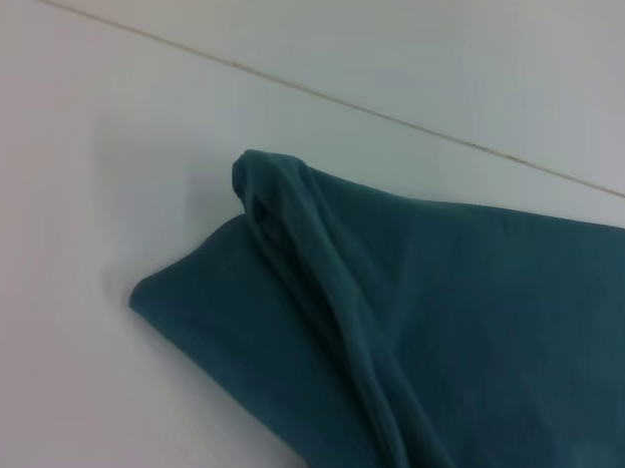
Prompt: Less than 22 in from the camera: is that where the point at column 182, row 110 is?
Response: Yes

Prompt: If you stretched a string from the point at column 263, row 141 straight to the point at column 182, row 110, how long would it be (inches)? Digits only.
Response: 1.5

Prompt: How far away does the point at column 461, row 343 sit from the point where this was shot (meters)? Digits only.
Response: 0.272

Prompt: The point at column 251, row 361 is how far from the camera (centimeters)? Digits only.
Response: 21.6

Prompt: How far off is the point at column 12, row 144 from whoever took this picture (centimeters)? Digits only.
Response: 21.4

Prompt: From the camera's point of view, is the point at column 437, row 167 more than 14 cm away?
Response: Yes

